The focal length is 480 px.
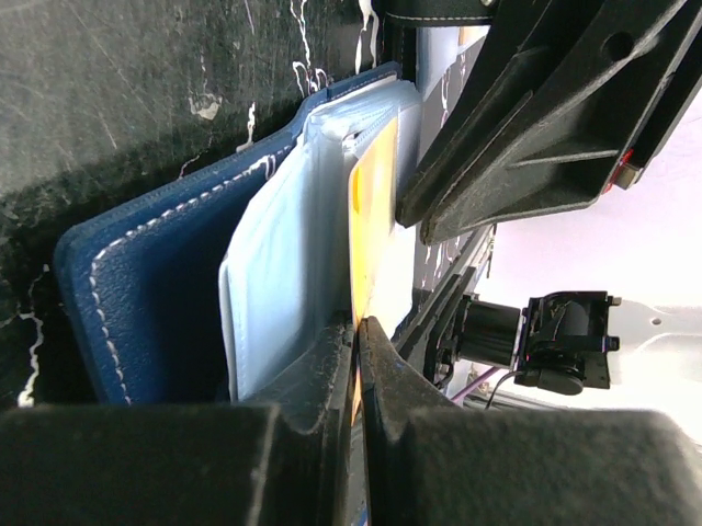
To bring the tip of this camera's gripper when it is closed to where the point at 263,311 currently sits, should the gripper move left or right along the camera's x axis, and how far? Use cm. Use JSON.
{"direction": "left", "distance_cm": 2.0}

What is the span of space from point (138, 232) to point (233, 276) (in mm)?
18

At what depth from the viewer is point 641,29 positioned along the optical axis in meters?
0.134

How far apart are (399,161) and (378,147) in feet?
0.093

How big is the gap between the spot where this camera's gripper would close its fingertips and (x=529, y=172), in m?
0.084

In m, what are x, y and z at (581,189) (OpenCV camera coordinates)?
(0.091, -0.029, 0.183)

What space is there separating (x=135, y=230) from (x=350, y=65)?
0.106 metres

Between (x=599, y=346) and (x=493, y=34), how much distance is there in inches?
12.51

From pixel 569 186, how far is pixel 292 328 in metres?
0.130

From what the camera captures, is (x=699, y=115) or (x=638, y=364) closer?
(x=638, y=364)

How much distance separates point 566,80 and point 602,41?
1.4cm

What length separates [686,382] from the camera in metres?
0.374

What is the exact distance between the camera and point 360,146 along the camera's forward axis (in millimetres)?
128

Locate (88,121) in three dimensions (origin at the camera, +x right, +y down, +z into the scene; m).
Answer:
(-0.040, -0.022, 0.073)

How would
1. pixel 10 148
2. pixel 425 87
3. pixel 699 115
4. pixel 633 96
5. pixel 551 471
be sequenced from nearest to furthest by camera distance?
pixel 551 471 < pixel 10 148 < pixel 633 96 < pixel 425 87 < pixel 699 115

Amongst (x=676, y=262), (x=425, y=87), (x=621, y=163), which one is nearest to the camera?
(x=621, y=163)

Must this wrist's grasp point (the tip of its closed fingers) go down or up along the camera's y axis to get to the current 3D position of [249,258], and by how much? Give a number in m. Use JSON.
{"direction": "up", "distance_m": 0.020}

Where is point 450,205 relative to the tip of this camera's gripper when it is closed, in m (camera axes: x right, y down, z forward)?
(0.031, -0.038, 0.003)

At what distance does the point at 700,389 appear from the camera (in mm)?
375

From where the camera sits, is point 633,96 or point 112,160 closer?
point 112,160

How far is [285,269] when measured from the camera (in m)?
0.110

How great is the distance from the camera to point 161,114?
8.6 centimetres

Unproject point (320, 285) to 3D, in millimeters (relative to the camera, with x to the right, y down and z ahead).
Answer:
(-8, 6, 129)

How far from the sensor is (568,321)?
420 mm

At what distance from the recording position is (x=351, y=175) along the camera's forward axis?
0.119m

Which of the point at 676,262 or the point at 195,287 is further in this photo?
the point at 676,262

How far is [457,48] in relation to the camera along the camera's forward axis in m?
0.245
